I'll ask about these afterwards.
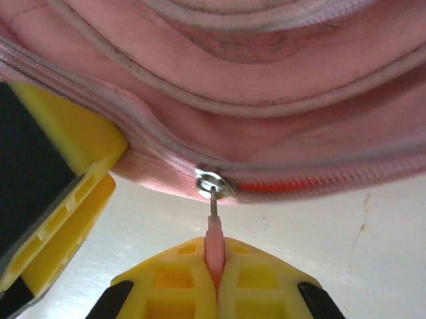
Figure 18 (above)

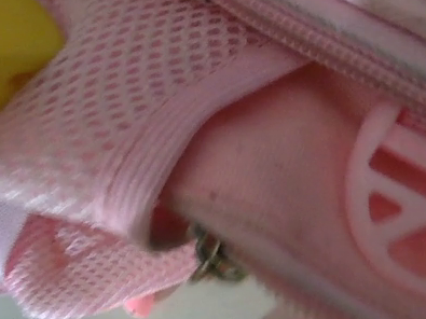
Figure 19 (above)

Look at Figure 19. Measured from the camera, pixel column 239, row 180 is 7 cm away.
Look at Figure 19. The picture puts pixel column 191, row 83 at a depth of 8 cm.
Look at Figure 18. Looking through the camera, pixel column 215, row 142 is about 12 cm away.
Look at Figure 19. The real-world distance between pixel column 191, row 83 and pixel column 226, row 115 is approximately 1 cm.
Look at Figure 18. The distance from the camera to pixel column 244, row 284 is 7 cm.
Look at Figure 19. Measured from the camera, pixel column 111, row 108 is 8 cm away.
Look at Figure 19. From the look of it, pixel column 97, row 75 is 8 cm from the camera.
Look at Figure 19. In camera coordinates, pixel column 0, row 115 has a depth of 8 cm.
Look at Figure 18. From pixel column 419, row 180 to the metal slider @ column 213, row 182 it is 10 cm.
